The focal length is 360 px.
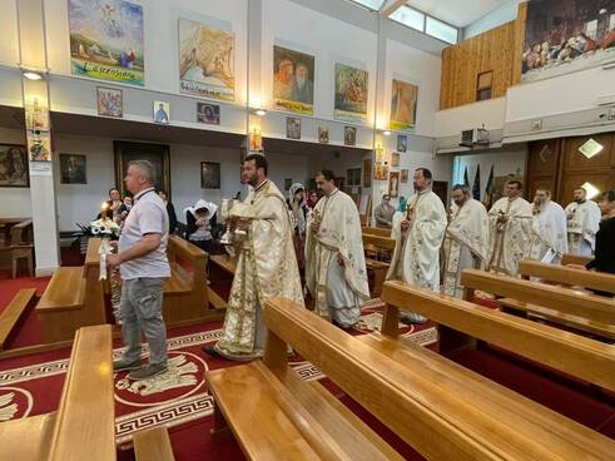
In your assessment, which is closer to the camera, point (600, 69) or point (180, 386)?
point (180, 386)

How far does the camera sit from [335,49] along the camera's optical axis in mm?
10619

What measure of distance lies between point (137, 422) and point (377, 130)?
36.2 feet

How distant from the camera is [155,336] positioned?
2813 mm

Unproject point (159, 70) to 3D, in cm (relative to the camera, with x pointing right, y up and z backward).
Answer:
(-328, 355, -791)

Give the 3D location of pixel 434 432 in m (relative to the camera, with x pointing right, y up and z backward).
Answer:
(0.33, -0.52, -0.93)

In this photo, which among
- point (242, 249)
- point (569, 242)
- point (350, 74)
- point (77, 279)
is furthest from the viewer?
point (350, 74)

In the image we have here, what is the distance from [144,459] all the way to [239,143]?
390 inches

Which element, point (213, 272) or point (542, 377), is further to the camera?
point (213, 272)

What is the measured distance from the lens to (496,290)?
2720 millimetres

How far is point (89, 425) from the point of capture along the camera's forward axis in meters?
1.00

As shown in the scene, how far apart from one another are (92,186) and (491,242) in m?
10.3

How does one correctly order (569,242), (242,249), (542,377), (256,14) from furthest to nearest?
(256,14) > (569,242) > (242,249) > (542,377)

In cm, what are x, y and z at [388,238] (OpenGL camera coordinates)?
(131, -13, -580)

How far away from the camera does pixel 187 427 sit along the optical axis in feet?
7.37

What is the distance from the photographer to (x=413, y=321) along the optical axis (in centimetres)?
428

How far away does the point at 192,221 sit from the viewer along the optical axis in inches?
269

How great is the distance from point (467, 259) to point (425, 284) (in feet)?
3.02

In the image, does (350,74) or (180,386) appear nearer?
(180,386)

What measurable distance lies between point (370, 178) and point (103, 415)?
11.5 meters

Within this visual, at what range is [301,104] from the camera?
10.1 meters

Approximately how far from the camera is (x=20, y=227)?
6.62 m

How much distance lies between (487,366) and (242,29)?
363 inches
